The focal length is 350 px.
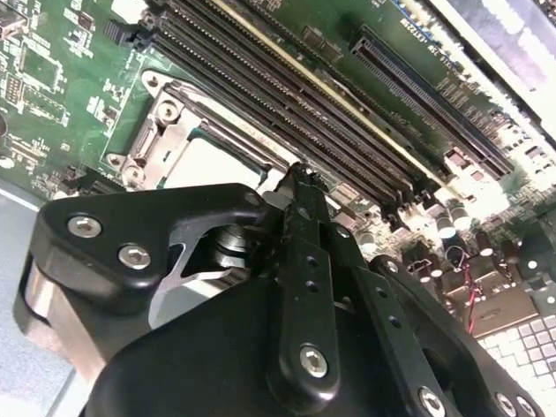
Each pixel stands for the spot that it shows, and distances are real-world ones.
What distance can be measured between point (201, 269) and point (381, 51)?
0.099 metres

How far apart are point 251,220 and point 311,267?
0.087 feet

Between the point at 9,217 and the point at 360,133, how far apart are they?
20.2 cm

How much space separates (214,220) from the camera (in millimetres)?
96

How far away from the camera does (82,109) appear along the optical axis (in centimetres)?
16.9

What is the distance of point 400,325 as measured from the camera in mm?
81

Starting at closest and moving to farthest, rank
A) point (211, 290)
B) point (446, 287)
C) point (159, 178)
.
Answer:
point (159, 178), point (446, 287), point (211, 290)

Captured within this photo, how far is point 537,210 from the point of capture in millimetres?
174

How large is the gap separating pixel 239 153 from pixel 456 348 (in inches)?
4.78

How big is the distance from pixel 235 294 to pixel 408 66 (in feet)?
0.364

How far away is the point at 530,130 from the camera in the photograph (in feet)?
0.245

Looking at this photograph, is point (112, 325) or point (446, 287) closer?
point (112, 325)

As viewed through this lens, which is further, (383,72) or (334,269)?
(383,72)

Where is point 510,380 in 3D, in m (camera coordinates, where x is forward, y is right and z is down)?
(0.084, 0.057, 0.042)

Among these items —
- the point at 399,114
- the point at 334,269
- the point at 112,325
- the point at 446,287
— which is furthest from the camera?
the point at 446,287

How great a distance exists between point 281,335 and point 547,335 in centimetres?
16.8

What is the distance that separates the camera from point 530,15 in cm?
6.3

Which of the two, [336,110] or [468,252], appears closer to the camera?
[336,110]

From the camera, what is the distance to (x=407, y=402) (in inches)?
2.41

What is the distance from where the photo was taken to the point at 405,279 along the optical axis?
0.112 metres

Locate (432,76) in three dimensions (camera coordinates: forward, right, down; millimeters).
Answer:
(138, 61, -52)

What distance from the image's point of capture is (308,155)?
16.7 centimetres

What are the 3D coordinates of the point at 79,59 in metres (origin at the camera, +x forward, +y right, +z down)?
(0.152, -0.087, -0.066)
